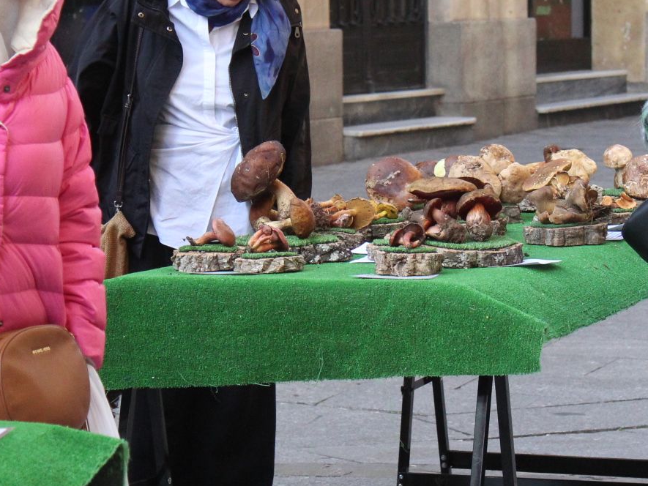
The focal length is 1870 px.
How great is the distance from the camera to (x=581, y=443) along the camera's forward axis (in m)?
6.60

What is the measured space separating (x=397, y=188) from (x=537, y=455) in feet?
3.45

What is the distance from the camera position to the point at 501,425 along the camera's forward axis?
14.3ft

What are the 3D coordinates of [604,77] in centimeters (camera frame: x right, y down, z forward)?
(281, -166, 1884)

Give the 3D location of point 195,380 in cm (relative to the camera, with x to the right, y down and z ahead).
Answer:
(-28, 30, 410)

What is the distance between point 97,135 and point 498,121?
12013 mm

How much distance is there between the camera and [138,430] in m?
5.10

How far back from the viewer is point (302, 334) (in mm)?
4042

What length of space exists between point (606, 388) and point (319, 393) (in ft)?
3.75

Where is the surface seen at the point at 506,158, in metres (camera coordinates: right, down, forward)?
(0.52, -0.24, 5.39)

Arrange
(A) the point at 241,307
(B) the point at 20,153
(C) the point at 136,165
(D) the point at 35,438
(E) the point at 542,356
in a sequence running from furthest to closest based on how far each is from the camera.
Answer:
(E) the point at 542,356
(C) the point at 136,165
(A) the point at 241,307
(B) the point at 20,153
(D) the point at 35,438

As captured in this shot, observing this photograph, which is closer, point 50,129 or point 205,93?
point 50,129

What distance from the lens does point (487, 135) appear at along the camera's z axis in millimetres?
16595

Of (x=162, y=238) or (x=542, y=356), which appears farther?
(x=542, y=356)

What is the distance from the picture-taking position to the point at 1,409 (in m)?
3.18

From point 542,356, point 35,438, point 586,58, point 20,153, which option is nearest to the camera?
point 35,438

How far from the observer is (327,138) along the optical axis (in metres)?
14.4

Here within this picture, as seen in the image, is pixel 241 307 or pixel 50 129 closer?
pixel 50 129

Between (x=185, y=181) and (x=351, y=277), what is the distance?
3.33 feet

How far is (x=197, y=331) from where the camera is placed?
162 inches

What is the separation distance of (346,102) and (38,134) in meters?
11.8

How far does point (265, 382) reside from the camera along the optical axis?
4063 millimetres

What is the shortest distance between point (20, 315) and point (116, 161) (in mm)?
1638
